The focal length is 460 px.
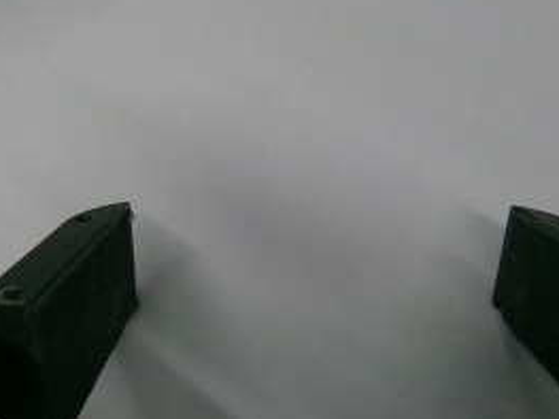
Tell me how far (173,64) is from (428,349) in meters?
0.094

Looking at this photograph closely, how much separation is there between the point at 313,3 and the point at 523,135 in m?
0.072

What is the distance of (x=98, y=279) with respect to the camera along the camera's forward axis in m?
0.073

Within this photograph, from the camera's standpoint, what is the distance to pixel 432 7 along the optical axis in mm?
144

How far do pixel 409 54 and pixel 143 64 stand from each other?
74 mm

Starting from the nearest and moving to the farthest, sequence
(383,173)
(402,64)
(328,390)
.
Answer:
(328,390) < (383,173) < (402,64)

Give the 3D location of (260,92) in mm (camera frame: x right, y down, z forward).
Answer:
(-5, -30, 119)

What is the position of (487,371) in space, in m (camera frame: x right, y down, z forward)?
(0.039, 0.030, 0.089)

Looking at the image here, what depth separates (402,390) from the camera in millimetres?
85

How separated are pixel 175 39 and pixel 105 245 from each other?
8.1cm

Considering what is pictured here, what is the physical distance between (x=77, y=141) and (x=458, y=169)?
0.302 ft

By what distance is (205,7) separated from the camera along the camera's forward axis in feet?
0.457

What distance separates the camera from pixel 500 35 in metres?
0.142

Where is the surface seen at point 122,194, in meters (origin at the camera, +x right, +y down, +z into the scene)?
(-0.035, -0.003, 0.101)

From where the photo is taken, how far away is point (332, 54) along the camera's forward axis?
0.420ft

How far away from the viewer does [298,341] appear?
0.290 feet

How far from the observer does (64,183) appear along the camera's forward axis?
0.334ft

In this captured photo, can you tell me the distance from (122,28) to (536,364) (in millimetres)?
136

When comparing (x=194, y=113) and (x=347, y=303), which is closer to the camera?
(x=347, y=303)

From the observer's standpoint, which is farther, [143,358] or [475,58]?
[475,58]

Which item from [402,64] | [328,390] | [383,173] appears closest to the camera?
[328,390]

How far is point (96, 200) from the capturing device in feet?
0.328

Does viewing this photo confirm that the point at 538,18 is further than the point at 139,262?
Yes
